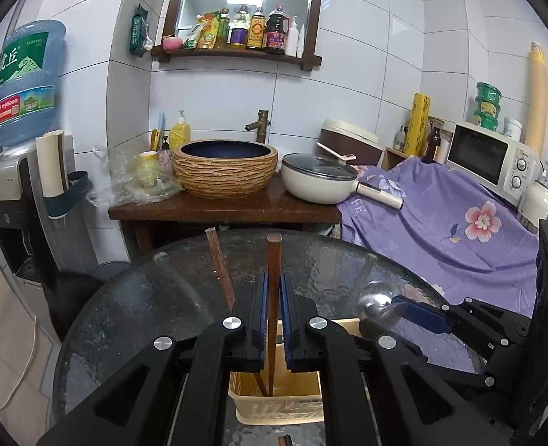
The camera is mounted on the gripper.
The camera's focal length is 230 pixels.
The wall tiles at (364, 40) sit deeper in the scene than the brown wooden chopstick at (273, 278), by 69.5 centimeters.
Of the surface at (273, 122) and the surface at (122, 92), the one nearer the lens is the surface at (122, 92).
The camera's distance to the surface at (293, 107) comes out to 96.5 centimeters.
